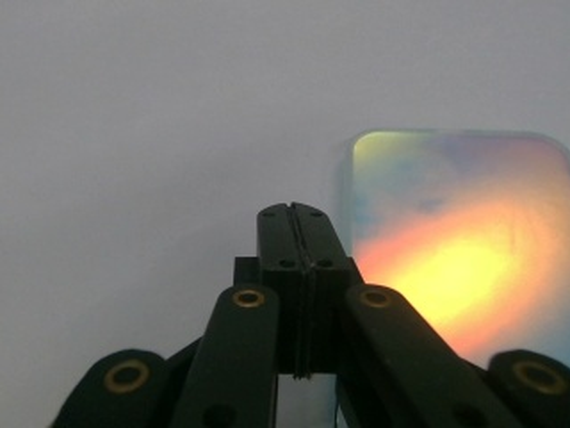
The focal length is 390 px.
Next, the distance between the point at (130, 122) and the point at (111, 202).
A: 4.2 centimetres
B: 2.6 centimetres
C: 6.9 centimetres
D: 1.6 centimetres
A
Along the viewing direction, how far away is the point at (107, 393)?
A: 5.1 centimetres
B: 1.2 centimetres
C: 10.4 centimetres
D: 2.5 centimetres
A
What's the camera's distance to the point at (542, 238)?
A: 7.6 centimetres
B: 13.2 centimetres
C: 39.7 centimetres
D: 22.9 centimetres
B
Which is closer: the point at (390, 248), the point at (130, 122)?
A: the point at (390, 248)
B: the point at (130, 122)
A
Estimate the distance from the camera to the point at (173, 197).
A: 14.2 centimetres
B: 40.8 centimetres
C: 69.1 centimetres
D: 24.0 centimetres
A
the depth at the point at (73, 252)?
A: 22.3 centimetres
B: 12.9 centimetres
B
